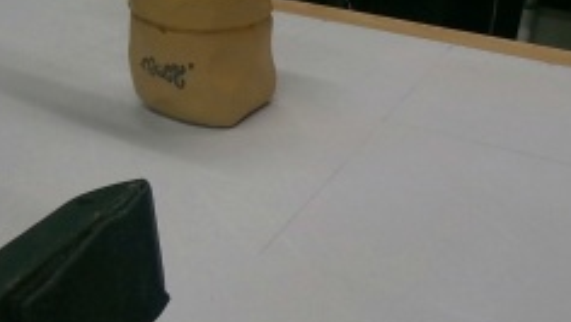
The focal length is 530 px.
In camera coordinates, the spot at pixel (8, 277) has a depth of 0.064 m.
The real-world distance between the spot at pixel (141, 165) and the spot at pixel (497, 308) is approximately 0.189 m.
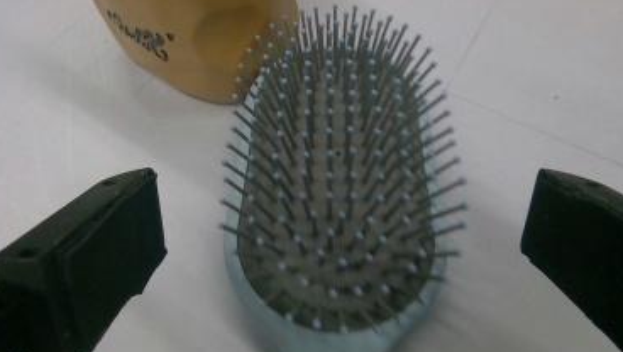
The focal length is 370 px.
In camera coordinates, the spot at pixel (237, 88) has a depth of 0.151 m.
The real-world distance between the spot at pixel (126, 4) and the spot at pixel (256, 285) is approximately 0.103 m.
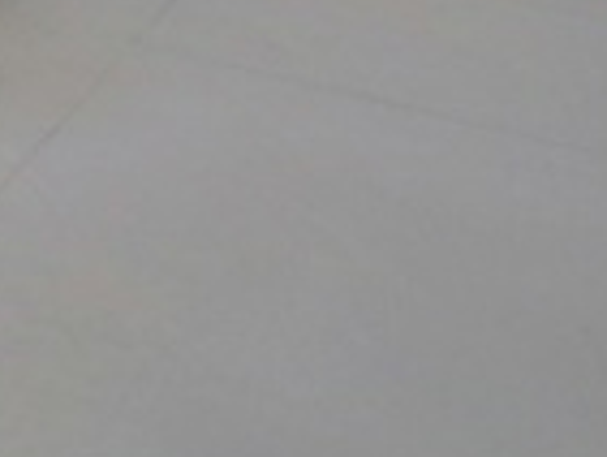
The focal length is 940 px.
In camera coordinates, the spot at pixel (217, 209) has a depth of 0.251 m.
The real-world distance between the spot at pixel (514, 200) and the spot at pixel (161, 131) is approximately 0.101 m.
